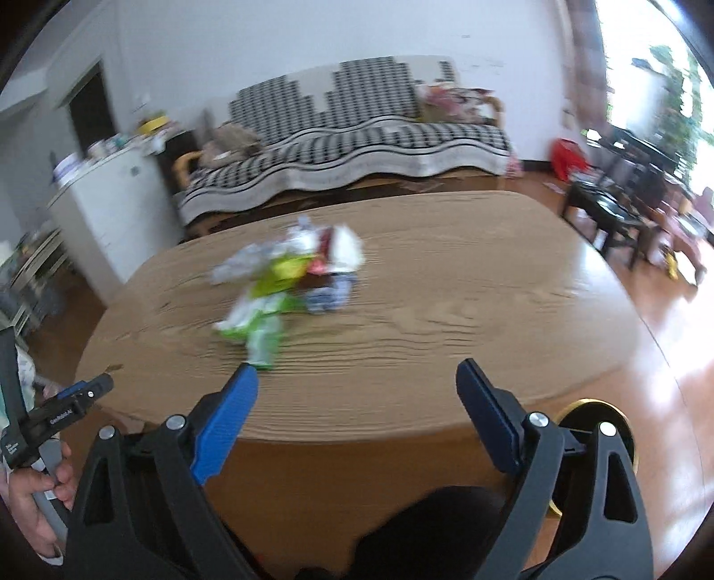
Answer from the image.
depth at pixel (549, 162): 1.762 m
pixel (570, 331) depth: 0.292 m
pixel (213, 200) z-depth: 1.166 m
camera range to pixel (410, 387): 0.291 m
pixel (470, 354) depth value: 0.307 m
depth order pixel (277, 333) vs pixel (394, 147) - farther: pixel (394, 147)
